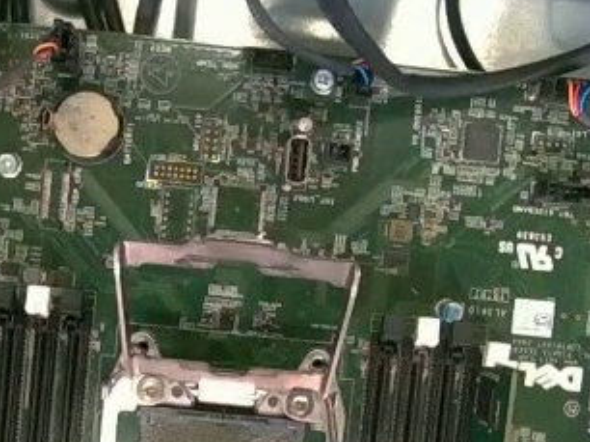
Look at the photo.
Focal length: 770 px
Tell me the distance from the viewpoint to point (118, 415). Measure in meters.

0.233

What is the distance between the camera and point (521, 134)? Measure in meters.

0.250

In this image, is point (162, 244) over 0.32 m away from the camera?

no

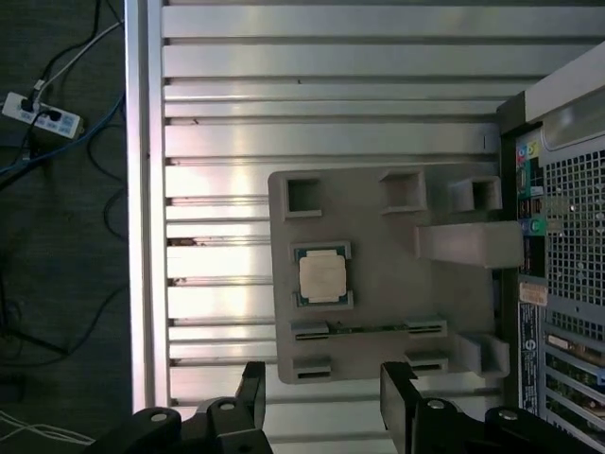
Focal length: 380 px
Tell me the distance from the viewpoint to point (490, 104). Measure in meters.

0.374

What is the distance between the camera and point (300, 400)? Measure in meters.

0.370

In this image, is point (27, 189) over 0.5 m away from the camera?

yes

